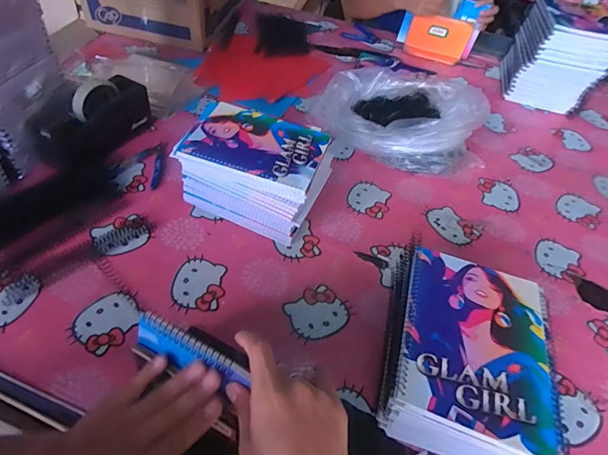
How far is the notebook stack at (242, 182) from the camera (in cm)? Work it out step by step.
Edge pixels: (182, 137), (317, 198)
Physical size ≈ 24.1 cm
Size in pixels = sqrt((317 - 182)^2 + (198 - 137)^2) = 148 px
Focal length ≈ 390 px
Depth = focal length * physical size / size in pixels = 390 * 24.1 / 148 = 63.5 cm
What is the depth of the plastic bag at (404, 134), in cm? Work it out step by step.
Edge pixels: (314, 97), (484, 124)
Physical size ≈ 34.5 cm
Size in pixels = sqrt((484 - 314)^2 + (124 - 97)^2) = 172 px
Depth = focal length * physical size / size in pixels = 390 * 34.5 / 172 = 78.2 cm
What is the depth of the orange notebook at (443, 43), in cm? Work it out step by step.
Edge pixels: (408, 30), (467, 45)
Physical size ≈ 16.5 cm
Size in pixels = sqrt((467 - 408)^2 + (45 - 30)^2) = 61 px
Depth = focal length * physical size / size in pixels = 390 * 16.5 / 61 = 105.5 cm
